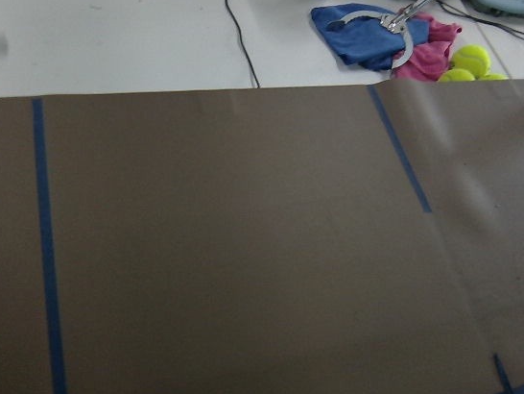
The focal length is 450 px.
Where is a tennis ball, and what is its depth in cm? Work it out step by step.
Pixel: (470, 58)
Opposite edges: (455, 52), (490, 67)
Size in the image = √((490 − 455)² + (67 − 52)²) = 38 px
Actual size ≈ 6.3 cm
Depth = focal length × actual size / size in the image = 450 × 6.3 / 38 = 74.6 cm
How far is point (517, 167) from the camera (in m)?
0.575
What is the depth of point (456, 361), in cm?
43.6
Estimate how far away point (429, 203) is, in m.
0.516
